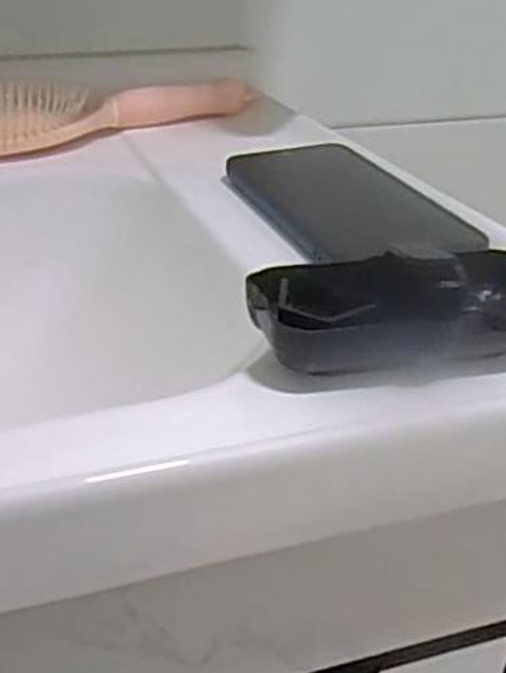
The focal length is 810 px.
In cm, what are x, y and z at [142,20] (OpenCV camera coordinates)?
(-9.2, -26.2, 67.3)

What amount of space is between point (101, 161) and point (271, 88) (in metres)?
0.185

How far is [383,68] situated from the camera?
0.686 metres

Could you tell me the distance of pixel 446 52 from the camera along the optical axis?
2.265 feet

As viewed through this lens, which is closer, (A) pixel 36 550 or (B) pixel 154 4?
(A) pixel 36 550

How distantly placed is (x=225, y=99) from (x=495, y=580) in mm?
392

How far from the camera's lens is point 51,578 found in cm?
22.3

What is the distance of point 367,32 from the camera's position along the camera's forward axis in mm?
668

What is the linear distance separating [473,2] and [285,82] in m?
0.167

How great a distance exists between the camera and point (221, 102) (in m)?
0.594

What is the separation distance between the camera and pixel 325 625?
1.042ft

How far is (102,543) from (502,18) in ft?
2.031

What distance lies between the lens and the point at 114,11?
664mm

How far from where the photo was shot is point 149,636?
0.288 meters

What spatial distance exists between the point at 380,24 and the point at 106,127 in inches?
10.14

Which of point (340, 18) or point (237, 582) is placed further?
point (340, 18)

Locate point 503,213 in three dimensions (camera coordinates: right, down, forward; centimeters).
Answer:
(23.2, -11.4, 77.2)

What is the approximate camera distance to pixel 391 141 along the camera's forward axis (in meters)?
0.710

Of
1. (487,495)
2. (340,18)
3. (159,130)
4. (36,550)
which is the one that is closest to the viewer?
(36,550)

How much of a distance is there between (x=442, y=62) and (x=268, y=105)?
0.178 m

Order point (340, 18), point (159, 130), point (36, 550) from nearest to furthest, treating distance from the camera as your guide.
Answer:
point (36, 550)
point (159, 130)
point (340, 18)

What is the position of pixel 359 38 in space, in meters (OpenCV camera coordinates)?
(0.085, -0.241, 0.668)
